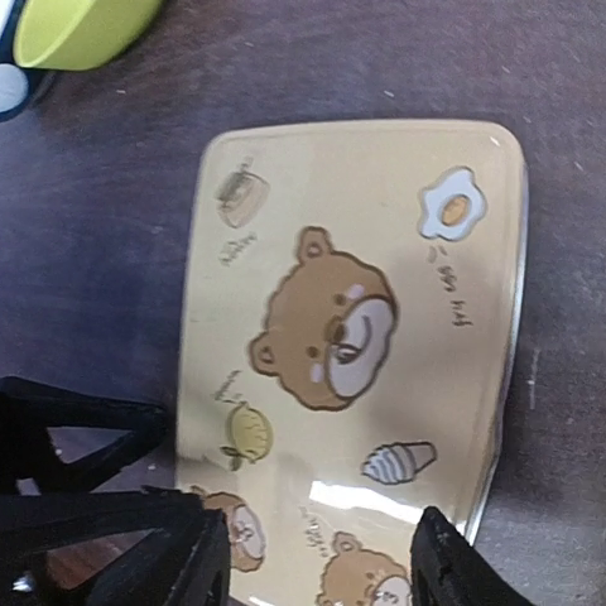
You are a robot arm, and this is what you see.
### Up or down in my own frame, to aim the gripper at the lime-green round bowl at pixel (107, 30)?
up

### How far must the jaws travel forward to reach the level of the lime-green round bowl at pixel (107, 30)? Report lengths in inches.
about 5.8 inches

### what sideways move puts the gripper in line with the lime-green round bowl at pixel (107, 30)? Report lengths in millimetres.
left 105 millimetres

